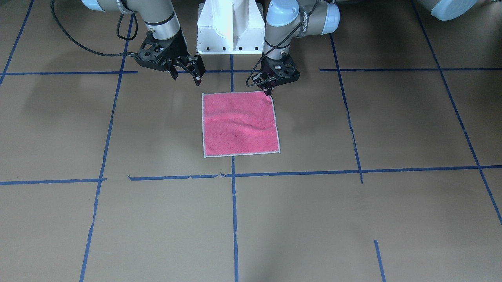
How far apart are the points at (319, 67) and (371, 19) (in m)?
0.359
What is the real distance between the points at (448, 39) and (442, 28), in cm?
6.0
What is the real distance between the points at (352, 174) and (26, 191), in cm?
97.4
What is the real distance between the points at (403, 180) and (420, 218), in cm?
12.0
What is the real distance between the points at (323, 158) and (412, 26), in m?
0.735
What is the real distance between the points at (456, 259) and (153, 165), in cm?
91.9
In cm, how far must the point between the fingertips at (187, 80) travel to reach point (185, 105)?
13.1
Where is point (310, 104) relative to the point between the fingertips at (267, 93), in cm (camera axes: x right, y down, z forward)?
15.2, 3.6, 0.6
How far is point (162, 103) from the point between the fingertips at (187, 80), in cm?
16.4
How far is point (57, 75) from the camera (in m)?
0.960
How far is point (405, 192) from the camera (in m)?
0.840
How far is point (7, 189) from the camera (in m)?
0.781
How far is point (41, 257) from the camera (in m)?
0.722
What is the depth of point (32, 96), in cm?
91.7
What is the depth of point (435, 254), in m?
0.764
